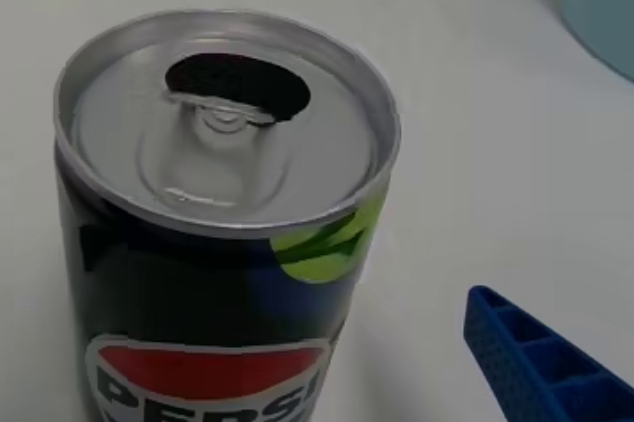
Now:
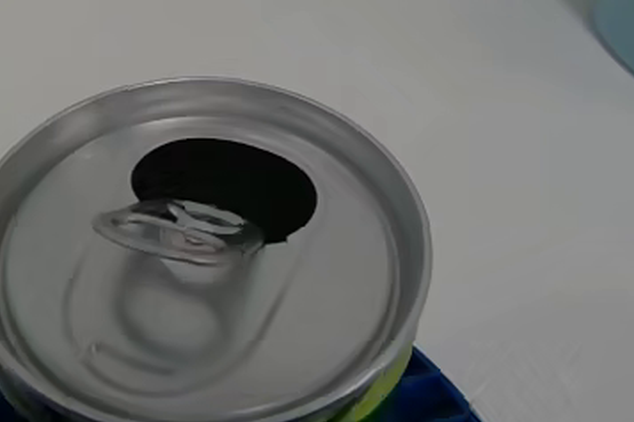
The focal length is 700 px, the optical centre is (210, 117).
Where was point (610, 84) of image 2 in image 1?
[576, 68]
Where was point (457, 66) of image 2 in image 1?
[437, 50]
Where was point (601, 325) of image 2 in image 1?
[561, 268]
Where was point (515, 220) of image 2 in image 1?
[488, 182]
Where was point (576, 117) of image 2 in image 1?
[544, 96]
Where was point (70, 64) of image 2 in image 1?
[80, 42]
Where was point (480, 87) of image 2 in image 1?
[458, 68]
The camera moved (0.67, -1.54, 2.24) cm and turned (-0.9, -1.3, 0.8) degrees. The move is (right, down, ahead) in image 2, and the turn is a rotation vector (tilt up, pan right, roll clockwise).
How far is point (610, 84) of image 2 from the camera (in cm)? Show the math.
Match in image 1: (576, 68)
Lens distortion: small
Corrected for the turn = (576, 68) rotated by (0.9, 1.3, -0.8) degrees = (596, 51)
Disparity in y = 51 - 84 = -33 px
Pixels from centre = 51 - 117 = -66 px
Depth = (focal length * move down - pixels from centre * move ahead) / disparity = (700 * (-1.54) - (-66) * 2.24) / (-33) = (-1078 - (-147.84)) / (-33) = -930.16 / (-33) = 28.2 cm
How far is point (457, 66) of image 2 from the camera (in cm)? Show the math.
Match in image 1: (437, 50)
Lens distortion: small
Corrected for the turn = (437, 50) rotated by (0.9, 1.3, -0.8) degrees = (454, 35)
Disparity in y = 35 - 66 = -31 px
Pixels from centre = 35 - 117 = -82 px
Depth = (focal length * move down - pixels from centre * move ahead) / disparity = (700 * (-1.54) - (-82) * 2.24) / (-31) = (-1078 - (-183.68)) / (-31) = -894.32 / (-31) = 28.8 cm
